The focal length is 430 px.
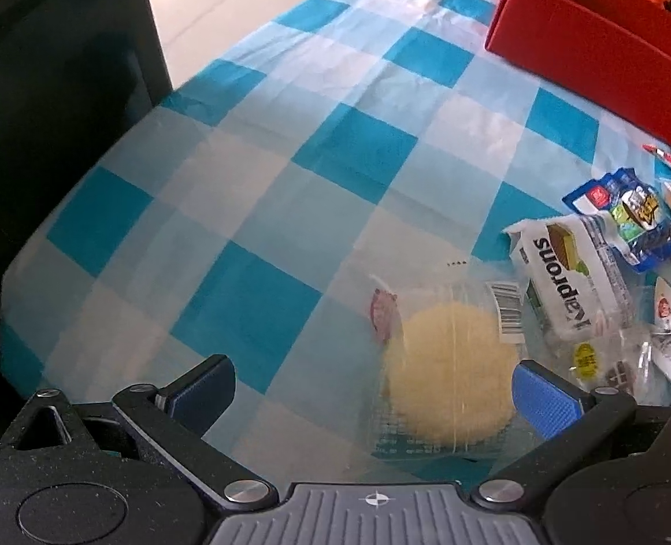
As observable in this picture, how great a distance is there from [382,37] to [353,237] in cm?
17.4

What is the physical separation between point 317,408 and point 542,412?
0.105m

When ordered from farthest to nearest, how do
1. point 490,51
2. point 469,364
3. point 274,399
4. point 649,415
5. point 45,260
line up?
point 490,51 > point 45,260 > point 274,399 > point 469,364 > point 649,415

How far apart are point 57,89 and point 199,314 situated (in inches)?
6.18

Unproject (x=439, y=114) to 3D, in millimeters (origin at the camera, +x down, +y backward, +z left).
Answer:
(-100, -255, -64)

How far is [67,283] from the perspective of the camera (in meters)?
0.206

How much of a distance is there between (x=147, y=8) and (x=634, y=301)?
33.9 centimetres

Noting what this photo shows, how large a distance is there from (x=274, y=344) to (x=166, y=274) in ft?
0.218

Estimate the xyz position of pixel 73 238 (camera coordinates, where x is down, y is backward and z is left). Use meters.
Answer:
(-0.019, -0.217, 0.152)

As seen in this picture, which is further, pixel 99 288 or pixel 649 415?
pixel 99 288

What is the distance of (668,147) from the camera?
26.7 cm

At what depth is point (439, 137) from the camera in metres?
0.247

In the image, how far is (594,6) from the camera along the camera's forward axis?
1.022ft

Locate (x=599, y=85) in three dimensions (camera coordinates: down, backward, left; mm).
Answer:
(-143, -261, -197)

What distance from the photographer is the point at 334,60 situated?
0.895 ft

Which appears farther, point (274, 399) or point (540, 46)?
point (540, 46)

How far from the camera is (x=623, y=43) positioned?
22.2 centimetres

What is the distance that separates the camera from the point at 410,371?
6.15 inches

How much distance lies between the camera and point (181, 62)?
2.252 feet

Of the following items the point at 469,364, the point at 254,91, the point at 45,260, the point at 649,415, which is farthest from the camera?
the point at 254,91

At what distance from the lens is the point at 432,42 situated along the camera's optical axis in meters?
0.290

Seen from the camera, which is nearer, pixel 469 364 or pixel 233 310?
pixel 469 364

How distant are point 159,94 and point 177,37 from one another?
595 mm
